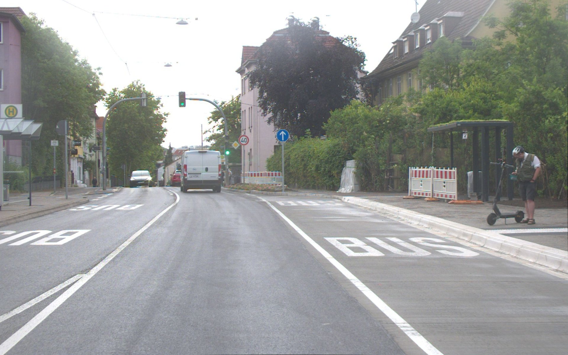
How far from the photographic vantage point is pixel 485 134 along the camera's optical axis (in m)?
35.6

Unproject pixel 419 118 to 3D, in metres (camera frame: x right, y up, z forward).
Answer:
(6.37, 2.55, 47.05)

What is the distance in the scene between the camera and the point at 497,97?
40.0m

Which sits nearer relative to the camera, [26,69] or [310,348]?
[310,348]

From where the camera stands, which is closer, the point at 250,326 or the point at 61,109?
the point at 250,326

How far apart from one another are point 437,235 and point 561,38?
1616 centimetres

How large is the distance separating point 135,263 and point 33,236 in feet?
20.0

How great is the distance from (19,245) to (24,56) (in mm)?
44225

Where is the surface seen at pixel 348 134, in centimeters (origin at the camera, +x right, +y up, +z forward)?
(305, 181, 4675)

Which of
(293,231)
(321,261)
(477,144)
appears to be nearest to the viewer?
(321,261)

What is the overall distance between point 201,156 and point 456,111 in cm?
1756

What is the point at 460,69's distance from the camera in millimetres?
49017

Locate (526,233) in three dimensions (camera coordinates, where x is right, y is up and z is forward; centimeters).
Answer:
(454, -110, 1882)

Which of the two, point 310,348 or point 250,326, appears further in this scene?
point 250,326

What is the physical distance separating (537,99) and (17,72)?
34.0 m

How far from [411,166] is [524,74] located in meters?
5.94

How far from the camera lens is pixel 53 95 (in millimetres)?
64490

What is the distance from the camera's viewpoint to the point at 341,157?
48.1 meters

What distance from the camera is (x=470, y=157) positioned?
38.5m

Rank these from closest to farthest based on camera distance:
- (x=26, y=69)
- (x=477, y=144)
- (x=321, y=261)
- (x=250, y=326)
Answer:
(x=250, y=326), (x=321, y=261), (x=477, y=144), (x=26, y=69)

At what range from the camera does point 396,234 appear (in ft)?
69.2

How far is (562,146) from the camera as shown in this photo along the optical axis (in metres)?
32.6

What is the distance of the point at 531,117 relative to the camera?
3453 cm
